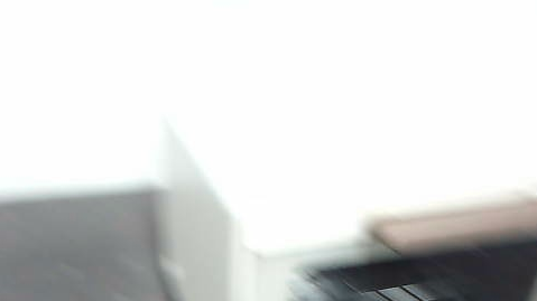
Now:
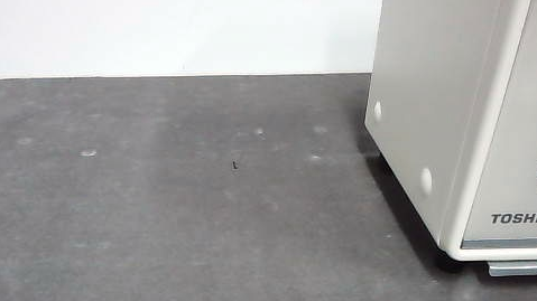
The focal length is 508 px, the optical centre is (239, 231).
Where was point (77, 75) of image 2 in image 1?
out of view
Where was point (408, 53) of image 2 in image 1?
[181, 239]
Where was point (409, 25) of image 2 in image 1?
[179, 216]
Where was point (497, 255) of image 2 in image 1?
out of view
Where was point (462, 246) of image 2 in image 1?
out of view
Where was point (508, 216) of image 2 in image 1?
out of view
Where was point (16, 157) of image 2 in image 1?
out of view
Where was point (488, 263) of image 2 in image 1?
out of view
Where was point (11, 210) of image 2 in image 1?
out of view
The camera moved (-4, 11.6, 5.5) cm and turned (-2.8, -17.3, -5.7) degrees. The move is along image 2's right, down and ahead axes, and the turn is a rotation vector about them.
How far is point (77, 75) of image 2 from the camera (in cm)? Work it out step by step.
Same point in image 1: out of view, so can't triangulate
Depth: about 72.8 cm
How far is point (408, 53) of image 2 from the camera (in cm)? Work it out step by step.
Same point in image 1: (181, 239)
Lens distortion: small
Corrected for the turn = (181, 239) rotated by (2.8, 17.3, 5.7) degrees = (336, 216)
Shift in y = 216 - 53 = 163 px
Pixels from centre = 216 - 231 = -15 px
Depth = (focal length * move down - pixels from centre * move ahead) / shift = (508 * 11.6 - (-15) * 5.5) / 163 = (5892.8 - (-82.5)) / 163 = 5975.3 / 163 = 36.7 cm
